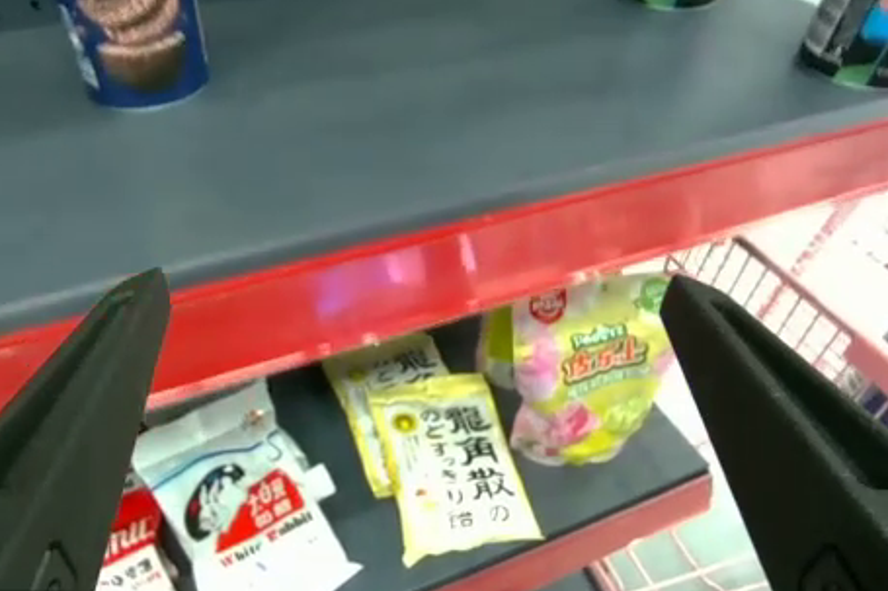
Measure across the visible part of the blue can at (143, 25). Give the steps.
True size ~ 6.5 cm
Edges: (71, 41), (197, 14)
Size in pixels = sqrt((197 - 71)**2 + (41 - 14)**2) = 129 px
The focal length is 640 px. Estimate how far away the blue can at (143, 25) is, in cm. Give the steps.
Depth = focal length * true size / size in pixels = 640 * 6.5 / 129 = 32.2 cm
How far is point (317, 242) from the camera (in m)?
0.25
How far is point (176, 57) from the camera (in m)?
0.33
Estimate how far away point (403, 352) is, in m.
0.74
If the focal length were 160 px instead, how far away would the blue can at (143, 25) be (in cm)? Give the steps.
Depth = focal length * true size / size in pixels = 160 * 6.5 / 129 = 8.1 cm
